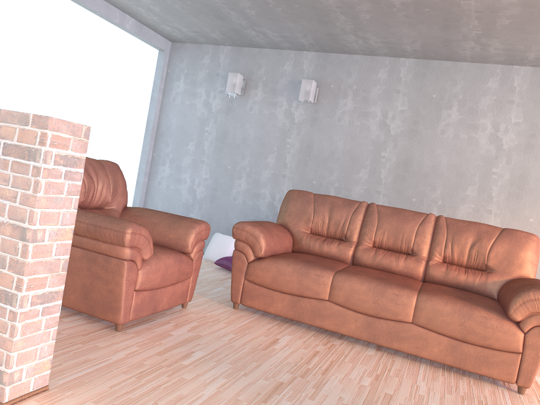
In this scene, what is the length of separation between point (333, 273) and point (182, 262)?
1031 millimetres

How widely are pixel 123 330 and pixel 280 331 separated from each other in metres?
1.04

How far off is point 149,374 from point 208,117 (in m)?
3.86

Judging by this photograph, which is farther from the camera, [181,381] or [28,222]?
[181,381]

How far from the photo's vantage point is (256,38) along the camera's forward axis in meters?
5.00

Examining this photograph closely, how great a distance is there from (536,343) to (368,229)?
1.44 m

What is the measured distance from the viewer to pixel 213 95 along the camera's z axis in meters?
5.55

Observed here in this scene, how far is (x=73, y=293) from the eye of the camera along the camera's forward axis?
8.77 ft

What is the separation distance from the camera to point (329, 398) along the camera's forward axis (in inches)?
88.7

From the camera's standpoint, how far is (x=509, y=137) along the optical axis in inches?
173

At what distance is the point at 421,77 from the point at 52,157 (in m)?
3.95

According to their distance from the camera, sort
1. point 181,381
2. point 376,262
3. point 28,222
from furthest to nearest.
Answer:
point 376,262 > point 181,381 > point 28,222

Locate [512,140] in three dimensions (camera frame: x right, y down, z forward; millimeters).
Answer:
(2270, -585, 4381)

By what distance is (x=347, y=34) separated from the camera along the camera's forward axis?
4360 mm

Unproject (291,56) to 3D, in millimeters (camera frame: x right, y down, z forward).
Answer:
(238, -1631, 5211)

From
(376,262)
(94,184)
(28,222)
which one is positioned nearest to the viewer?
(28,222)

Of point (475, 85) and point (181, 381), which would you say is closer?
point (181, 381)

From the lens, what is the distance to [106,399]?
187 centimetres

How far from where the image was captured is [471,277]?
11.2ft

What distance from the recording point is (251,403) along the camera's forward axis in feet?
6.76

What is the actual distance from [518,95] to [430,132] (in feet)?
2.73

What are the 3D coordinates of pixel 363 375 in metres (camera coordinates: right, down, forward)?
(0.52, 0.97, 2.62)

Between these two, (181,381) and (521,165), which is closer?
(181,381)
